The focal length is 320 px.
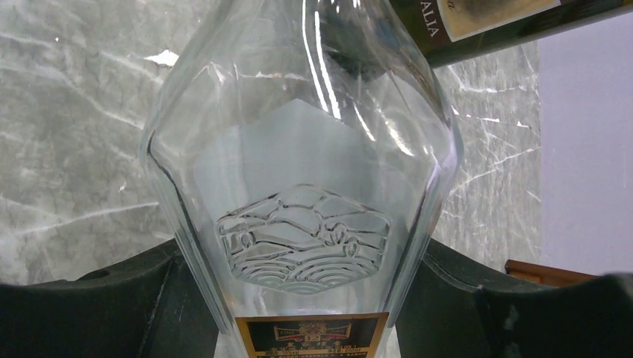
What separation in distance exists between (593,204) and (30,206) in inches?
26.14

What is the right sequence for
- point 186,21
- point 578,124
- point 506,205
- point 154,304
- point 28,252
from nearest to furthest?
point 154,304 → point 28,252 → point 186,21 → point 506,205 → point 578,124

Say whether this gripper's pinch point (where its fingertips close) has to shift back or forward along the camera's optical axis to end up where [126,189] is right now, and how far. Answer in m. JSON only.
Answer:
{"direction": "forward", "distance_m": 0.020}

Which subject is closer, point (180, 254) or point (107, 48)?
point (180, 254)

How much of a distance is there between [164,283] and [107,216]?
0.364 feet

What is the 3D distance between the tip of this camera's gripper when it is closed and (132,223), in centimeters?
9.8

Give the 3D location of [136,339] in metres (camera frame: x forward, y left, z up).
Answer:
(0.068, 0.039, -0.034)

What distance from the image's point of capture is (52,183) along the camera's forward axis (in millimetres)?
151

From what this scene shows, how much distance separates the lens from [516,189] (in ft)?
1.592

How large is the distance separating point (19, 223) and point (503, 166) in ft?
1.656

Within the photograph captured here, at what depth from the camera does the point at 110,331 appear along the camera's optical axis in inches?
2.36

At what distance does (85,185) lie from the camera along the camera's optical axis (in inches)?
6.24

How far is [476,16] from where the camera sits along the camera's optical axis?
0.188 m

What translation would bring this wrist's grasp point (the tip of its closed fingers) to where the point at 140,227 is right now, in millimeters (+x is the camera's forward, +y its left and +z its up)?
(25, 92, -8)

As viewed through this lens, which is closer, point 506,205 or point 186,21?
point 186,21

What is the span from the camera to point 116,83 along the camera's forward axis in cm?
16.7

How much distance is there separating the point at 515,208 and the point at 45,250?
53.8cm

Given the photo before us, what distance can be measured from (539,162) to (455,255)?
566 millimetres

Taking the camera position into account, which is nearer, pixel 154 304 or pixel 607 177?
pixel 154 304

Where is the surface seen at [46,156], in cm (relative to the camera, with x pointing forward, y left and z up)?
(14.9, 12.9, 1.0)

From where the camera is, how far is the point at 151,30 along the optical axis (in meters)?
0.177

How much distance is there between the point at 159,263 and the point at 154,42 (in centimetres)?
14.4

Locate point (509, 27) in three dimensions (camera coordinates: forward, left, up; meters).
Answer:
(0.185, -0.108, 0.087)

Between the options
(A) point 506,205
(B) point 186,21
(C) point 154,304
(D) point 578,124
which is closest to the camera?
(C) point 154,304

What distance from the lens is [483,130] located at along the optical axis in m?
0.421

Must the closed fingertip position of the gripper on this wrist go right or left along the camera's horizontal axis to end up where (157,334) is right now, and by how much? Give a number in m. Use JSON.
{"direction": "left", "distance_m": 0.033}

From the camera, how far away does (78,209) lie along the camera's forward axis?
0.157 m
